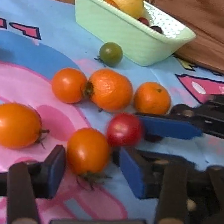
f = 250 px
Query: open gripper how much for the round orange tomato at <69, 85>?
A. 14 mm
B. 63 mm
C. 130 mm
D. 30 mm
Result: D. 30 mm
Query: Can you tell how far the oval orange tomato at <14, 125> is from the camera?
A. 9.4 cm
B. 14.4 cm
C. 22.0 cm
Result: B. 14.4 cm
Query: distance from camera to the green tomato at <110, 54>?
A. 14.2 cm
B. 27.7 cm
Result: B. 27.7 cm
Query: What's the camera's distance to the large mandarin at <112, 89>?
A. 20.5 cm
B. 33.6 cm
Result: A. 20.5 cm
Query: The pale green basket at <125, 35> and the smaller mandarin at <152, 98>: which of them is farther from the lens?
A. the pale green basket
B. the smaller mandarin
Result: A. the pale green basket
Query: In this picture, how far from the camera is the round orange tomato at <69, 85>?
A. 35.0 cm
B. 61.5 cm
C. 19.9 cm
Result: C. 19.9 cm
